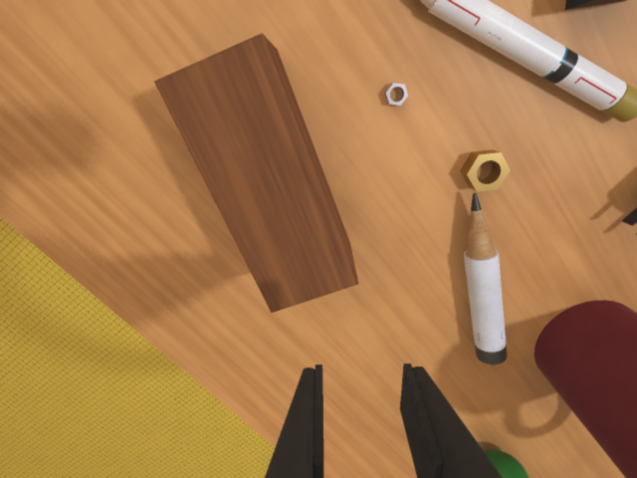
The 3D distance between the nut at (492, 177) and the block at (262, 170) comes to 12.5 cm.
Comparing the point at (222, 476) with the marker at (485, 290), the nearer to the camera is the marker at (485, 290).
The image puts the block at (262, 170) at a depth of 14.3 cm.
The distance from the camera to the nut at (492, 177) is 19.1 cm.
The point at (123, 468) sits 123.1 cm from the camera.
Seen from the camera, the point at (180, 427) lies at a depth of 115.9 cm.
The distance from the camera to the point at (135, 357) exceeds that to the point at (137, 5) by 88.6 cm.
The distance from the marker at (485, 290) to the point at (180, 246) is 17.7 cm.
